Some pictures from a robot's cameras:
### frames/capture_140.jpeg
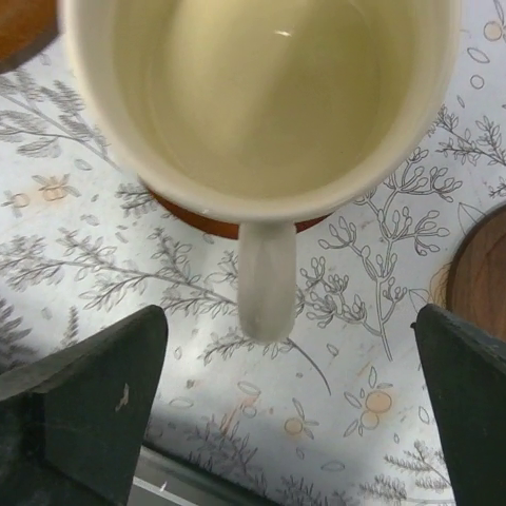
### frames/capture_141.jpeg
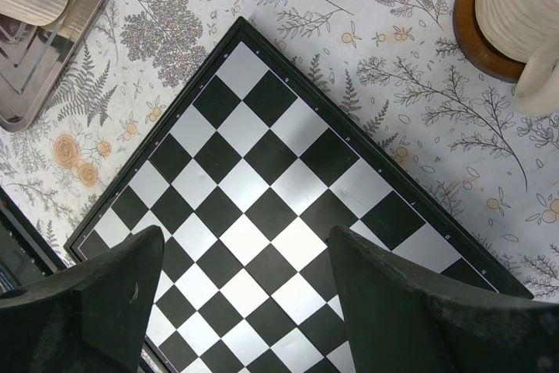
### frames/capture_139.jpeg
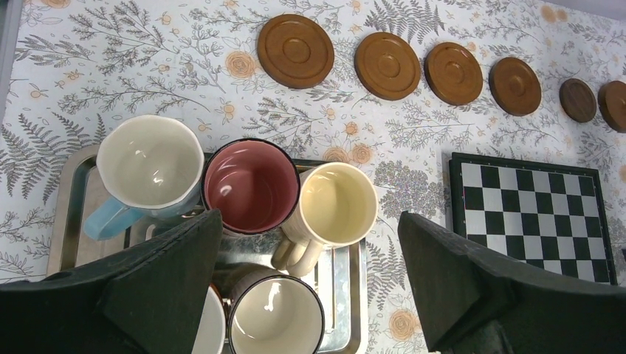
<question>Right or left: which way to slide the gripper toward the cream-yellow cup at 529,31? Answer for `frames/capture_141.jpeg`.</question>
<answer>Right, that's it.</answer>
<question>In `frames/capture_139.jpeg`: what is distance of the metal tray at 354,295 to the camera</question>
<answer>0.409 m, roughly.</answer>
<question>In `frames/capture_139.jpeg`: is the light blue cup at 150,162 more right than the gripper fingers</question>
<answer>No.</answer>
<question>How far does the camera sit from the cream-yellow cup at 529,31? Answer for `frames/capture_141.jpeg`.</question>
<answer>0.196 m.</answer>
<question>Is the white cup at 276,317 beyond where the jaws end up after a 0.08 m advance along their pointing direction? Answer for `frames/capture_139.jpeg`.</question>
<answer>No.</answer>
